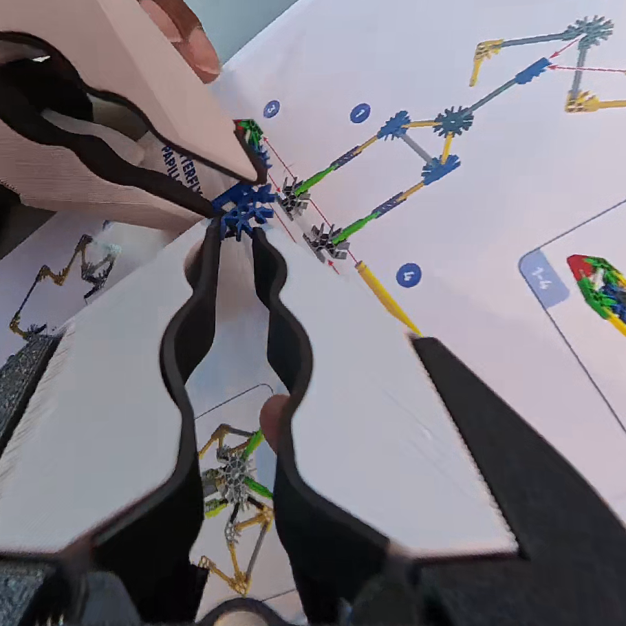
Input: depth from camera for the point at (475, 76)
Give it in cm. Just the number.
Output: 16.3
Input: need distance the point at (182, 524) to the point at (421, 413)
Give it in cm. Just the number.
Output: 3.8
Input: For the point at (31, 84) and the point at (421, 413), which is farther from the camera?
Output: point at (31, 84)
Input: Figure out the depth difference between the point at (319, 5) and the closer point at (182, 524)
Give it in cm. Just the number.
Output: 12.8
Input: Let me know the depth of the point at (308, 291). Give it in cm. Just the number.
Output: 10.9
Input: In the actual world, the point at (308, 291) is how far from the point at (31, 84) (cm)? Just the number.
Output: 14.2
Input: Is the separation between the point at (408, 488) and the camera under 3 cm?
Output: Nope
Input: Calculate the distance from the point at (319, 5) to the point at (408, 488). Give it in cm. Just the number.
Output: 18.5
